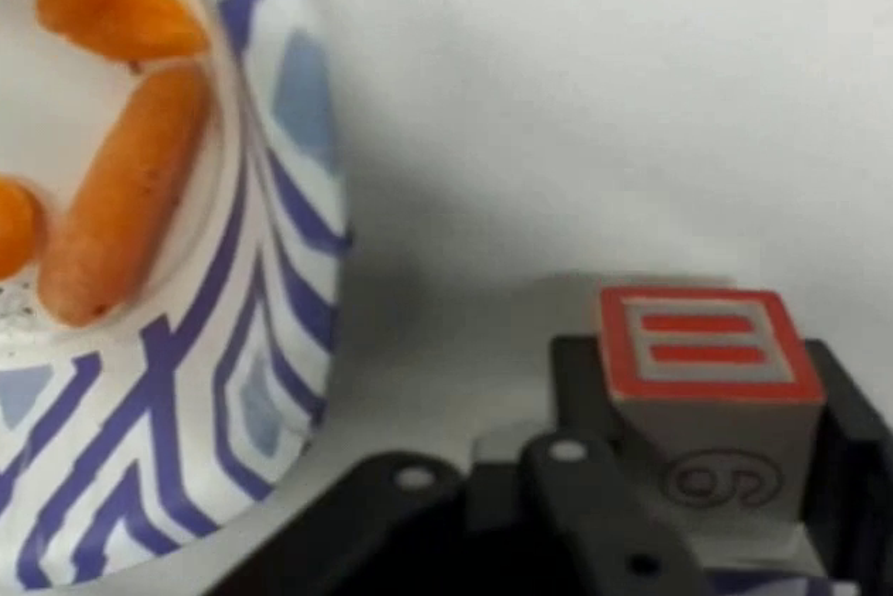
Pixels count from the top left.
Prompt: Please work out how wide the block is. Report lengths in centimetres.
Response: 2.6

Prompt: Measure the block for me, longest side. Report lengths in centimetres.
Response: 4.1

Prompt: Tell me the distance from the camera to the counter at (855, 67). Report lengths in centimetres.
Response: 15.4

